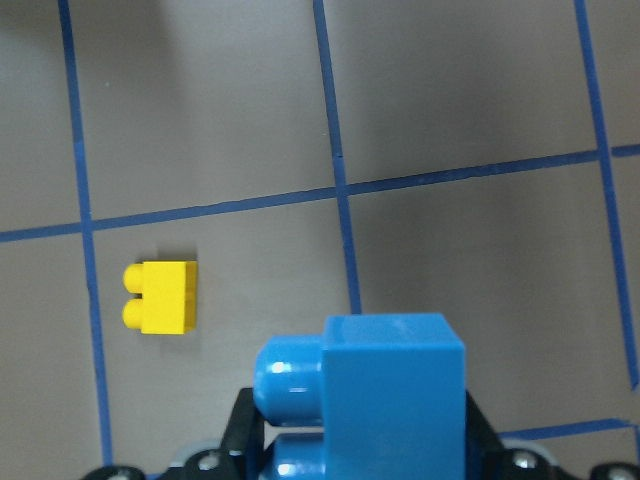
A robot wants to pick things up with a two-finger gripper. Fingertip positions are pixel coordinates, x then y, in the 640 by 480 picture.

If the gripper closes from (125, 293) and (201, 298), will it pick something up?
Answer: Yes

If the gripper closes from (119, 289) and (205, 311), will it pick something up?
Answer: Yes

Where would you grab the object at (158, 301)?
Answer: [[120, 295], [206, 295]]

